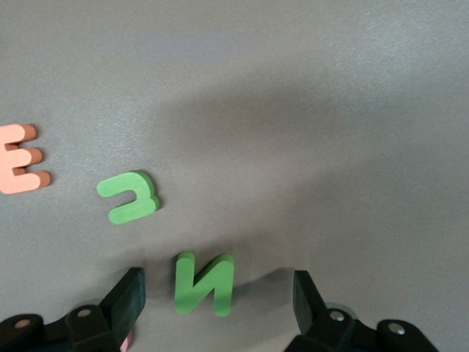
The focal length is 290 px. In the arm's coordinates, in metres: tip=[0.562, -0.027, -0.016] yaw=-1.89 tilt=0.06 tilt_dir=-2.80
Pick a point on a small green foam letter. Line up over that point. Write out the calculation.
Small green foam letter: pixel (217, 275)
Going straight down, the gripper lands at: (218, 286)
Gap right in the picture ≈ -0.001 m
Gap up in the picture ≈ 0.015 m
Picture right, in the arm's axes = (cos(yaw), sin(yaw)) = (cos(-1.89), sin(-1.89)) = (-0.314, -0.949)
Picture up, in the arm's axes = (-sin(yaw), cos(yaw)) = (0.949, -0.314)
Move = gap right × picture right + gap up × picture up = -0.001 × (-0.314, -0.949) + 0.015 × (0.949, -0.314) = (0.015, -0.004) m
Goal = tip + move = (0.562, -0.027) + (0.015, -0.004) = (0.577, -0.031) m
Length of the move = √(0.015² + (-0.004)²) = 0.016 m
Lined up before moving (within 0.02 m)? 0.016 < 0.02, so yes
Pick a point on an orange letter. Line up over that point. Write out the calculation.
Orange letter: pixel (15, 181)
Going straight down, the gripper lands at: (218, 286)
Gap right in the picture ≈ -0.094 m
Gap up in the picture ≈ 0.066 m
Picture right, in the arm's axes = (cos(yaw), sin(yaw)) = (cos(-1.89), sin(-1.89)) = (-0.314, -0.949)
Picture up, in the arm's axes = (-sin(yaw), cos(yaw)) = (0.949, -0.314)
Move = gap right × picture right + gap up × picture up = -0.094 × (-0.314, -0.949) + 0.066 × (0.949, -0.314) = (0.092, 0.068) m
Goal = tip + move = (0.562, -0.027) + (0.092, 0.068) = (0.654, 0.041) m
Length of the move = √(0.092² + 0.068²) = 0.114 m
Lined up before moving (within 0.02 m)? 0.114 ≥ 0.02, so no
